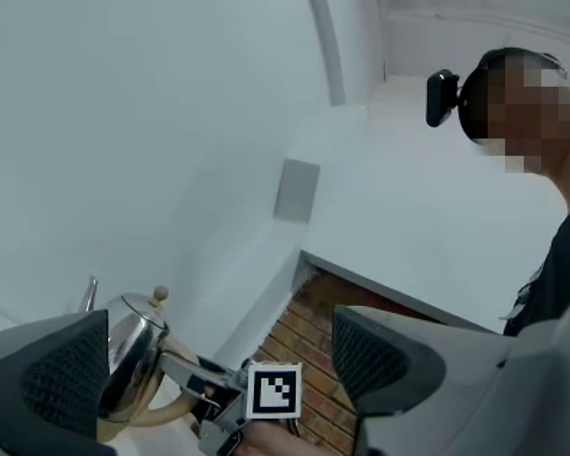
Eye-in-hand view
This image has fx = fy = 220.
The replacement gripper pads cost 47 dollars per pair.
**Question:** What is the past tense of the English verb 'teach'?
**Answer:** Taught

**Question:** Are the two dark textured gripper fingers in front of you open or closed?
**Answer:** Open, spread apart

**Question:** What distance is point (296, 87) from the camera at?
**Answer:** 72.3cm

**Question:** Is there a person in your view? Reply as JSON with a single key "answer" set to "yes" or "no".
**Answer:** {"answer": "yes"}

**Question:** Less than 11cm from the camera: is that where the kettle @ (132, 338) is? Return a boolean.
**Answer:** false

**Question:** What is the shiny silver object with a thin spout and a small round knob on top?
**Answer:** It is a metal kettle with a spout.

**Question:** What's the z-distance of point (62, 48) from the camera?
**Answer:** 15.8cm

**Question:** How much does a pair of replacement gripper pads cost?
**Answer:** 47 dollars

